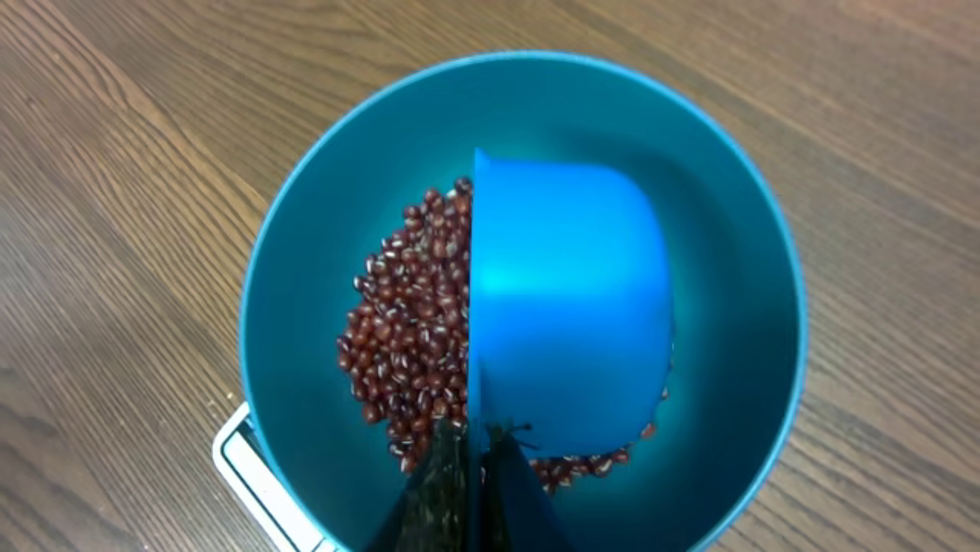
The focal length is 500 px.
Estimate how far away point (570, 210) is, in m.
0.112
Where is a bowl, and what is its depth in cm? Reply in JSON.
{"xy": [545, 106], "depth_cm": 18.2}
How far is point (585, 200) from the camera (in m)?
0.115
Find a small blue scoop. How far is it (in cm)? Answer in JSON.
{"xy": [570, 276], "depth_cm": 10.5}
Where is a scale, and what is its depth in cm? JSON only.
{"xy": [287, 526], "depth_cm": 22.3}
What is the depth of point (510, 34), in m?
0.292
